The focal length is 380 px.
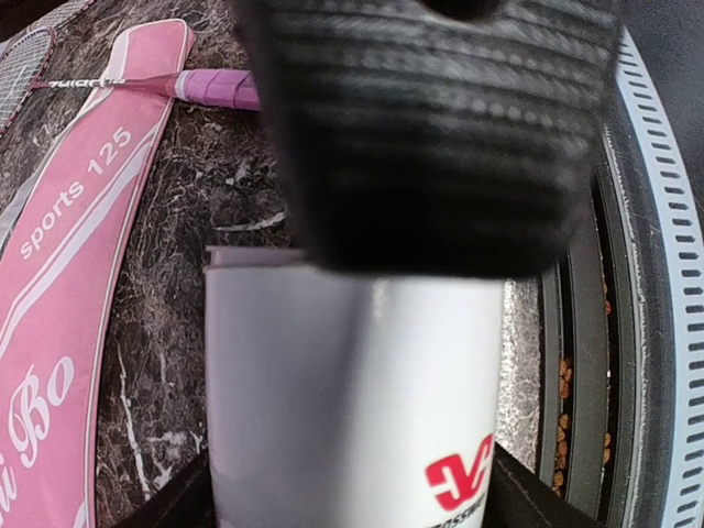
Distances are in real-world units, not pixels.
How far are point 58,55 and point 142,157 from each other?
28.7 cm

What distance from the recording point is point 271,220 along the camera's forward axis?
209mm

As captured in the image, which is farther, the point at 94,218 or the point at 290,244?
the point at 94,218

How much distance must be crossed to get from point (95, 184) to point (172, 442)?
0.19 meters

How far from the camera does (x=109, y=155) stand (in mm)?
237

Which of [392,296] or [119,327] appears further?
[119,327]

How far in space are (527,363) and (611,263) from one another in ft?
0.25

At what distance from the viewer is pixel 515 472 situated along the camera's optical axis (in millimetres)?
68

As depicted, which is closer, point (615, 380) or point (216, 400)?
point (216, 400)

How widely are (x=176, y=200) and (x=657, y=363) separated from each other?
0.30 meters

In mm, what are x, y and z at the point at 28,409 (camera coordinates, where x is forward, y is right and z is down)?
(189, -224, 102)

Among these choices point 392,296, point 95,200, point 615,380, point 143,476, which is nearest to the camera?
point 392,296

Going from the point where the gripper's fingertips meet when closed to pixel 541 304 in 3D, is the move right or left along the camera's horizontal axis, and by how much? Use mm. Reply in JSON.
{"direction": "right", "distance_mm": 100}

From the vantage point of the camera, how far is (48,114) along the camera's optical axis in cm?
28.2

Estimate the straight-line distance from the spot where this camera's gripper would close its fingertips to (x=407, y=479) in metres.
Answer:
0.04

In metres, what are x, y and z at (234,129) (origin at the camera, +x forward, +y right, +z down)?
(0.231, -0.071, -0.090)

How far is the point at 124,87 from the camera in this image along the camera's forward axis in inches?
9.85

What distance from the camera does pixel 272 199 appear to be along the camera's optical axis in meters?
0.21

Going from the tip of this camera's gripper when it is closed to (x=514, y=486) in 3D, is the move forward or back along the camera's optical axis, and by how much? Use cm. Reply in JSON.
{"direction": "back", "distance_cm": 2.8}

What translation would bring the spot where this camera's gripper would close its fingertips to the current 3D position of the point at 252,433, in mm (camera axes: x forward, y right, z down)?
(-34, -18, -26)

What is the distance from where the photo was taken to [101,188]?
230mm

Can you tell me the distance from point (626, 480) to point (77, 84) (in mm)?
503

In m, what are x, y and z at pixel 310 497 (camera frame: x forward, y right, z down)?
(0.054, -0.005, 0.038)

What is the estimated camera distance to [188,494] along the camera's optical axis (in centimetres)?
6.5

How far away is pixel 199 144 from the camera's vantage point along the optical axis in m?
0.23

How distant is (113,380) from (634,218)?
1.079ft

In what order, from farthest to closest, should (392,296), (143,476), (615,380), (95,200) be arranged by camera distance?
(95,200)
(143,476)
(615,380)
(392,296)
